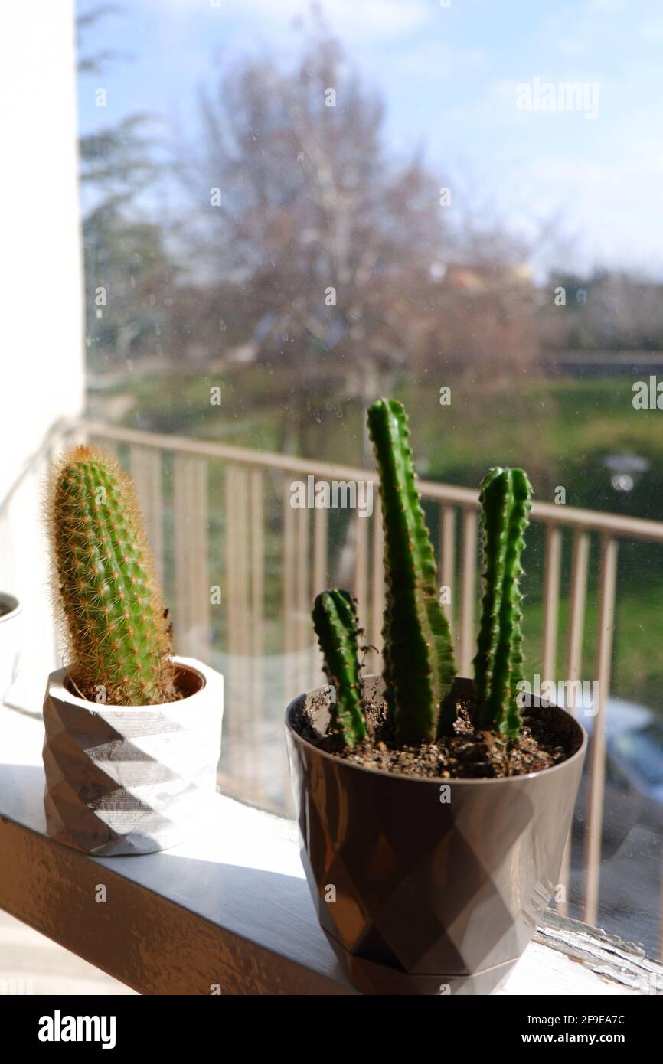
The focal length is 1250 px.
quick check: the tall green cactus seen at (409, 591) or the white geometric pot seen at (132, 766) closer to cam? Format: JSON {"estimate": "tall green cactus"}
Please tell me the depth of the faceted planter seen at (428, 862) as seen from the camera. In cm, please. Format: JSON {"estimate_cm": 52.0}
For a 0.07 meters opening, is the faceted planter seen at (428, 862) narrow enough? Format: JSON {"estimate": false}
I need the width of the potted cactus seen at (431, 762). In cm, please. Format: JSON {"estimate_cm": 12.5}
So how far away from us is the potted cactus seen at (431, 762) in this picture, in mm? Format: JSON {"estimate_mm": 543}
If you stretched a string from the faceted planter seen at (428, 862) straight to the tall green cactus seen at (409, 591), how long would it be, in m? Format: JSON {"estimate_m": 0.114}
